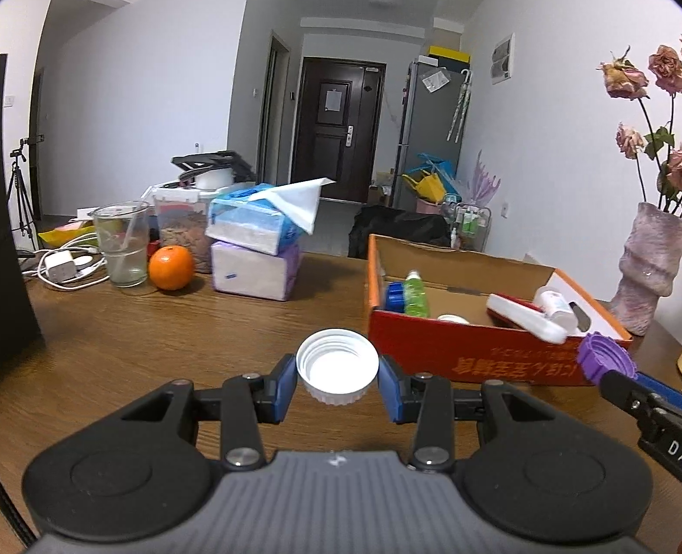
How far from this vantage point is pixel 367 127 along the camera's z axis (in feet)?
14.052

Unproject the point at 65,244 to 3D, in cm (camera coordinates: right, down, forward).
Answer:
(-48.7, -6.0, 41.6)

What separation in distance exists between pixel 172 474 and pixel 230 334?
29.7 cm

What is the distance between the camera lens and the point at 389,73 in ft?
12.810

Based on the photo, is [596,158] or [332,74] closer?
[596,158]

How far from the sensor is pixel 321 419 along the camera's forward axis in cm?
24.3

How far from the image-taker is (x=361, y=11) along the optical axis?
3.132 metres

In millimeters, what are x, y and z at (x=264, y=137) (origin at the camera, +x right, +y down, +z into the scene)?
(-881, -1623, 3450)

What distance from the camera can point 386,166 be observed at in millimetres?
4491

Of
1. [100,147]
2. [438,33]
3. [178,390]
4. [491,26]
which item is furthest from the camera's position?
[438,33]

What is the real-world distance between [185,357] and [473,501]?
0.302 m

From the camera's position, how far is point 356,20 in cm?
341.2

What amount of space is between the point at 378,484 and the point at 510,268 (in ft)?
1.668

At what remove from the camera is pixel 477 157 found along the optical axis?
2242 mm

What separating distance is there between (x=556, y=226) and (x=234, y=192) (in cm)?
132.2

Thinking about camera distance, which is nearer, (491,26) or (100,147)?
(491,26)

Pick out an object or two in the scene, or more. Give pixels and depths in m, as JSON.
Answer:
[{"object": "orange box", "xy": [470, 354], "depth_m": 0.282}]

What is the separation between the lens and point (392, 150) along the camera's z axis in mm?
4392
